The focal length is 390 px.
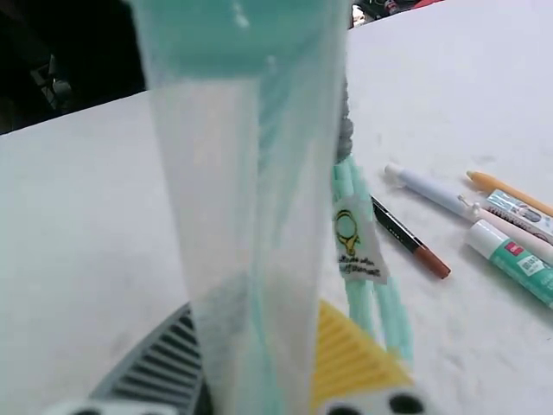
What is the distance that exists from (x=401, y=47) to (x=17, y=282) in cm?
43.5

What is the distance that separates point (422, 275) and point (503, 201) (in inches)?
3.40

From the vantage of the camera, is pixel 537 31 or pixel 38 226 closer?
pixel 38 226

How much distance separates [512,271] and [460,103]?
18.9cm

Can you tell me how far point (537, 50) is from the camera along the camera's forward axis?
1.380 ft

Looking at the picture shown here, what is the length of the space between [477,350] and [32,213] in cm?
35.1

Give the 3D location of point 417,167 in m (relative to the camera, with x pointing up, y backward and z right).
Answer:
(0.034, -0.329, 0.118)

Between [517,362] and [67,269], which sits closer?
[517,362]

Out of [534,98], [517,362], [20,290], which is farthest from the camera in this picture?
[534,98]

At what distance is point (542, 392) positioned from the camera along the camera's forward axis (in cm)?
21.5

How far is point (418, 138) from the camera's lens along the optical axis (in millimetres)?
350

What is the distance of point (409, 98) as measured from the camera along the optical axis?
0.387 metres

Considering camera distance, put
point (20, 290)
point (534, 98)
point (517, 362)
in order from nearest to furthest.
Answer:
point (517, 362) < point (20, 290) < point (534, 98)

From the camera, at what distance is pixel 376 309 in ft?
0.830

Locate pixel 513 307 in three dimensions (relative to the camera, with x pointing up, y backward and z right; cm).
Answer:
(-6.2, -24.7, 14.9)

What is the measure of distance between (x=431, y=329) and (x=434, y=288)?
1.16 inches

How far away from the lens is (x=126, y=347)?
0.827ft

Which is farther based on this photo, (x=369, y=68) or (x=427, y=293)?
(x=369, y=68)

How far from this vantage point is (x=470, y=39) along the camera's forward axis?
44.3 centimetres

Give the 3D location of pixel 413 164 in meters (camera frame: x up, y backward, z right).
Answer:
(0.037, -0.331, 0.115)

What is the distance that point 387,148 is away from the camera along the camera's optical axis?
34.6 cm

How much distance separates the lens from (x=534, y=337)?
0.768ft

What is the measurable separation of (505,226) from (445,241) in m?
0.040
